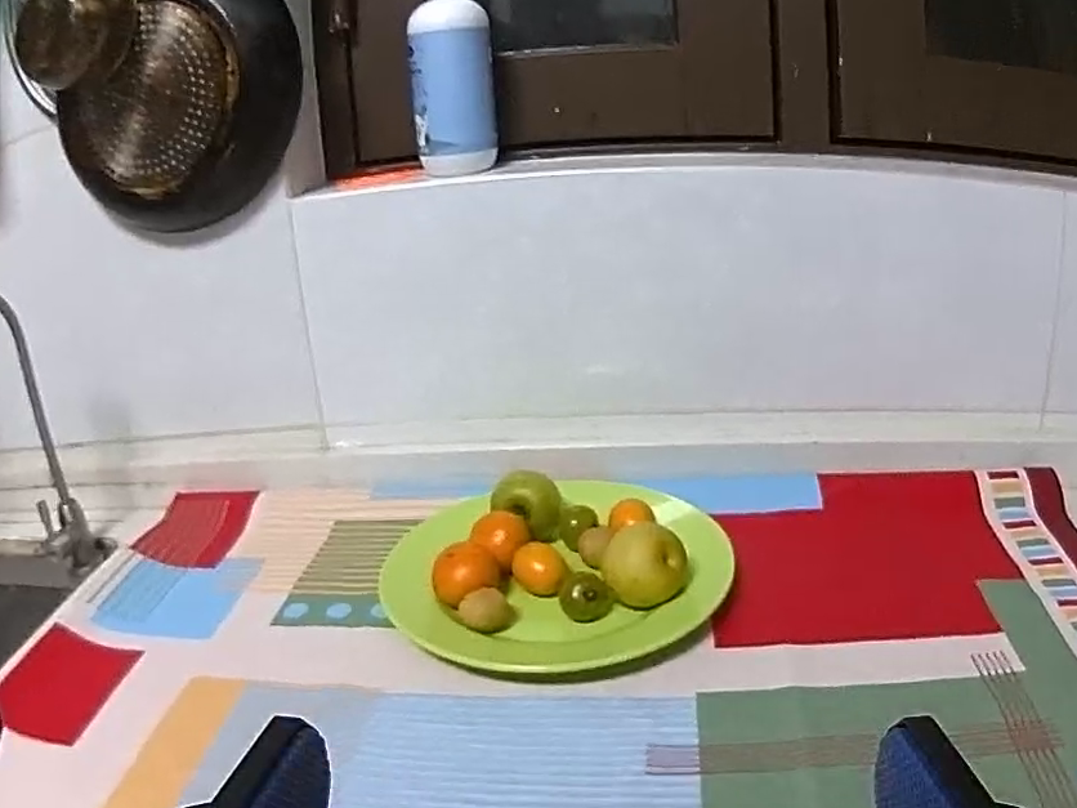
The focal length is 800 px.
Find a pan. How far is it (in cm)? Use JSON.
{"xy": [186, 128], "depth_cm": 46.7}
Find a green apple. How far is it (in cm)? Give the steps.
Pixel: (643, 565)
Edge pixels: (608, 582), (683, 545)
Apparent size = √((683 - 608)² + (582 - 545)²) = 84 px
Actual size ≈ 4.8 cm
Depth = focal length · actual size / apparent size = 800 · 4.8 / 84 = 45.7 cm
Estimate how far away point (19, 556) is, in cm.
59.4
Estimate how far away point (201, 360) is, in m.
0.596
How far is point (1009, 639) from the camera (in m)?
0.417
